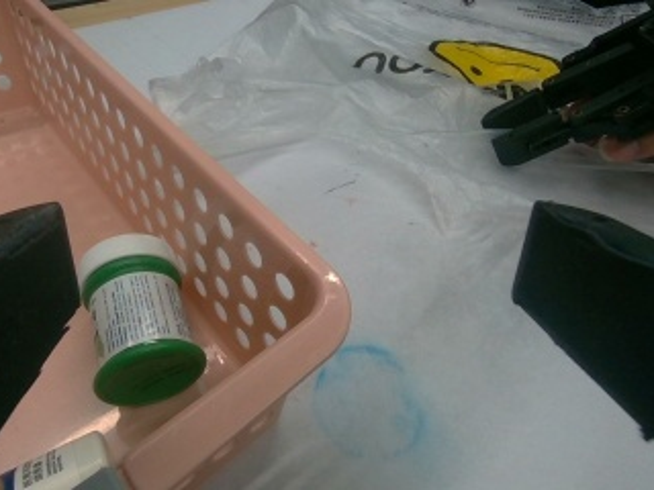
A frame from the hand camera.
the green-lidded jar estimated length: 2.6 in
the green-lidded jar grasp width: 1.3 in
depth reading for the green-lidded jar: 6.1 in
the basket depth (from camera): 5.3 in
